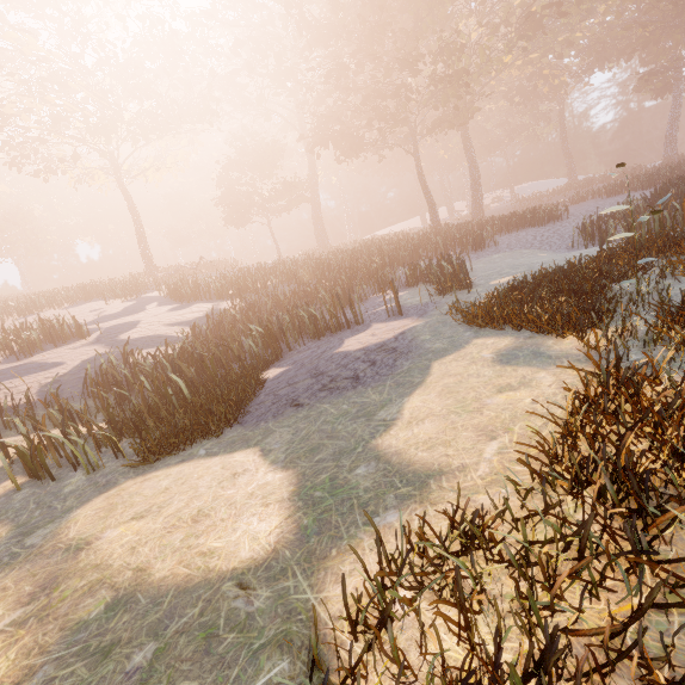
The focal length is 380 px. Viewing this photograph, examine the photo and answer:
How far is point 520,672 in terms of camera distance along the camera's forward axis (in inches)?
75.1

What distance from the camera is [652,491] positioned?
2.79 metres

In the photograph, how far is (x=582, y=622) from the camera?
2102 mm

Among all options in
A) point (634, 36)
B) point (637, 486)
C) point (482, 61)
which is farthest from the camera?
point (634, 36)

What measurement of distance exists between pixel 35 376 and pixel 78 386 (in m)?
2.36

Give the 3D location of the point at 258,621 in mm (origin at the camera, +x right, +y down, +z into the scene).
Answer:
(-613, 2036, 2735)

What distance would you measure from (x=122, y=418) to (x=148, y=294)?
21115mm

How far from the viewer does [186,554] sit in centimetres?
373

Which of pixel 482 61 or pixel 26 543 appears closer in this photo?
pixel 26 543

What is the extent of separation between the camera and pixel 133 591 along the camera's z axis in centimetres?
345

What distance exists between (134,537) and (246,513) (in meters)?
1.41

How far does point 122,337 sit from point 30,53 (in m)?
18.4

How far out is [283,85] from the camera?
35891mm

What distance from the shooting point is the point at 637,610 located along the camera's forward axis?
6.59 feet

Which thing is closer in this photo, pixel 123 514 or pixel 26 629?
pixel 26 629

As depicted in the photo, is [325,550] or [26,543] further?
[26,543]

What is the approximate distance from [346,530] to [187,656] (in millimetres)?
1445

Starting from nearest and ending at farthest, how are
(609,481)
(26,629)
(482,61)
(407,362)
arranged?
1. (609,481)
2. (26,629)
3. (407,362)
4. (482,61)

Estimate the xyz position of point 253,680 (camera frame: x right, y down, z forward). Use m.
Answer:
(-0.55, 2.11, 2.33)

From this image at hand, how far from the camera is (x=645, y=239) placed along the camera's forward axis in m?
9.91

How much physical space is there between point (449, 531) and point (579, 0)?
46464 mm

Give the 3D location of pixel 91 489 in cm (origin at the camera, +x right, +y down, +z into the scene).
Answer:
(-400, 236, 603)

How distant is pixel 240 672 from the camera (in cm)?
240
